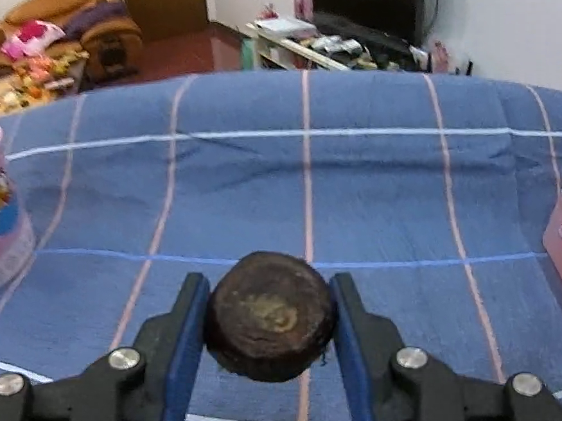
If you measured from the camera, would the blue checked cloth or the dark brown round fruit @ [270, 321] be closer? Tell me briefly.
Going with the dark brown round fruit.
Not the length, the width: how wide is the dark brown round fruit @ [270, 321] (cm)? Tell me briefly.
Something like 3.5 cm.
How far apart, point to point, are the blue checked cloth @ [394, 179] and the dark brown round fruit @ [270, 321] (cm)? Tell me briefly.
Straight line: 16.5 cm.
